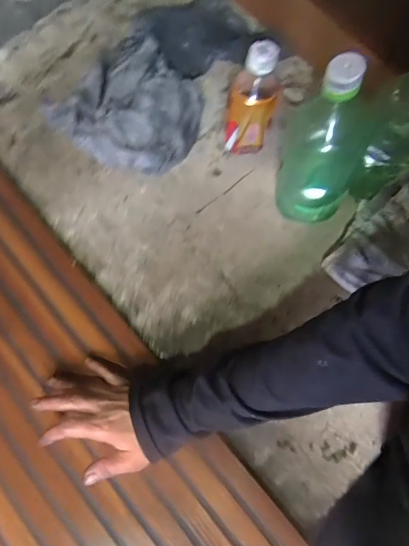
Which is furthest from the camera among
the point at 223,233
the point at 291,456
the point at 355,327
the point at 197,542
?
the point at 223,233

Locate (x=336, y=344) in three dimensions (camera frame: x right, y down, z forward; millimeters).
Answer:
(110, 62, 317)

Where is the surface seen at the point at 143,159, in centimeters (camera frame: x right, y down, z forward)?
(-8.3, -14.8, 51.3)

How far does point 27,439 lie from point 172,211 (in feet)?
1.102

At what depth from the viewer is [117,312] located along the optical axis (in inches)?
17.77

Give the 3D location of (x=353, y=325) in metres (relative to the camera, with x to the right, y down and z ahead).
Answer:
(0.122, 0.045, 0.314)

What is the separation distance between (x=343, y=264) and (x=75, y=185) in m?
0.370

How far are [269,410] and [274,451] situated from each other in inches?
4.39

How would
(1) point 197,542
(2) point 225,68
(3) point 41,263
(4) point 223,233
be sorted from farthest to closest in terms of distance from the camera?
(2) point 225,68, (4) point 223,233, (3) point 41,263, (1) point 197,542

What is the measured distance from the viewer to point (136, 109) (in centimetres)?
53.6

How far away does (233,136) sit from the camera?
1.759 feet

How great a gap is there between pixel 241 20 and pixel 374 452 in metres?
0.639

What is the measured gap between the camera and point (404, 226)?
498mm

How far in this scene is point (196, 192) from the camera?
526 millimetres

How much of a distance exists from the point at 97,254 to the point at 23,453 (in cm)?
25.8

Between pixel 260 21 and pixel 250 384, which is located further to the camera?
pixel 260 21

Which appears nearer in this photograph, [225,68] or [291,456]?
[291,456]

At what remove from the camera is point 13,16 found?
1.753 m

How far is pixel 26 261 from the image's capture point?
459mm

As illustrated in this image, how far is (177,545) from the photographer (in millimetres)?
360

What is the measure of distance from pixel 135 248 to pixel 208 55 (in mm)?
308

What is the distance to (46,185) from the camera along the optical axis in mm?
512
